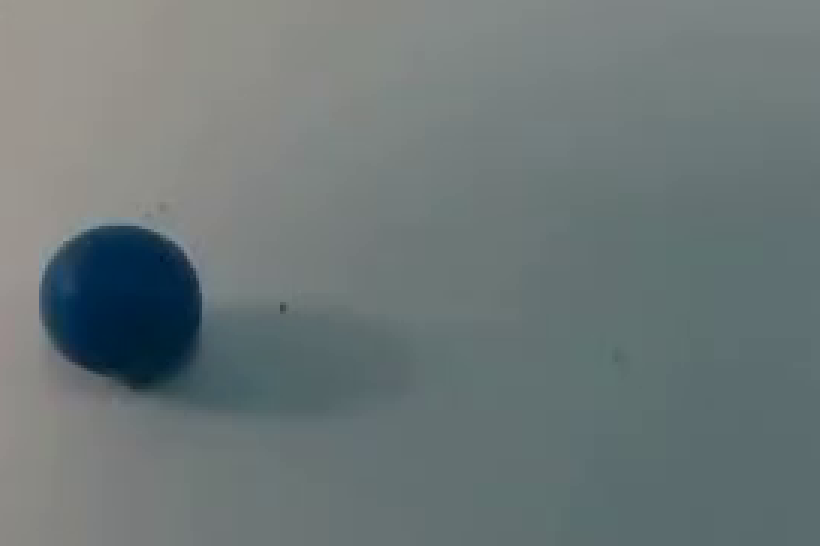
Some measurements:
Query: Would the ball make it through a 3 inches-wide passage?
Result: yep
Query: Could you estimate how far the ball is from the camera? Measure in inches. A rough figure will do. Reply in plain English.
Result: Somewhere near 19 inches.
